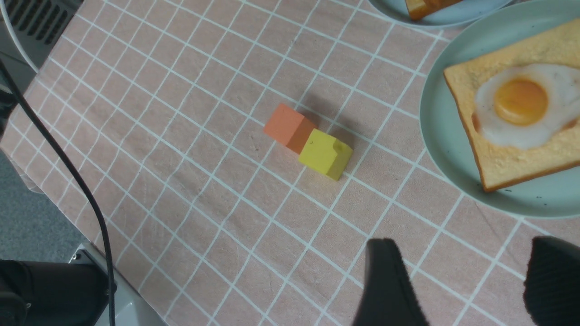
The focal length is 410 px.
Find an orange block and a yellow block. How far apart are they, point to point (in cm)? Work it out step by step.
Orange block: pixel (288, 127), depth ≈ 40.6 cm
Yellow block: pixel (325, 155), depth ≈ 38.4 cm
Difference in the image plane ≈ 4.5 cm
Depth difference = 40.6 − 38.4 = 2.2 cm
Distance = √(difference in the image plane² + depth difference²) = √(4.5² + 2.2²) = 5.0 cm
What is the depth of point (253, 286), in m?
0.422
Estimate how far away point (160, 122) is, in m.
0.527
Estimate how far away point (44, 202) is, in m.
1.610
